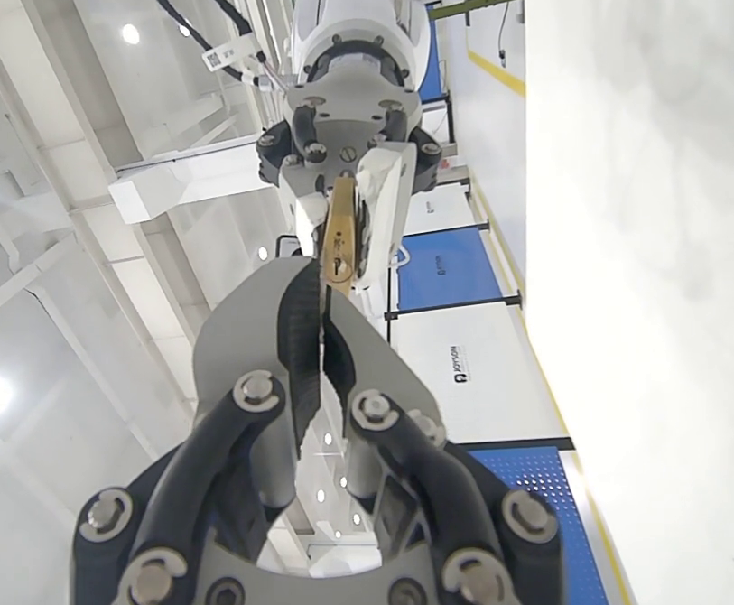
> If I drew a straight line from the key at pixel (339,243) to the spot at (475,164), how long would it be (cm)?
529.9 cm
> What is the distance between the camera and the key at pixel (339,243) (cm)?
15.4 cm
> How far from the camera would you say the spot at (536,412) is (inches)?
108.7 in
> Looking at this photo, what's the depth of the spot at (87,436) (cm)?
302.2 cm
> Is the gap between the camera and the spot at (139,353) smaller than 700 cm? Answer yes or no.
yes
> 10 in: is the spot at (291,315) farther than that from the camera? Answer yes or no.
no
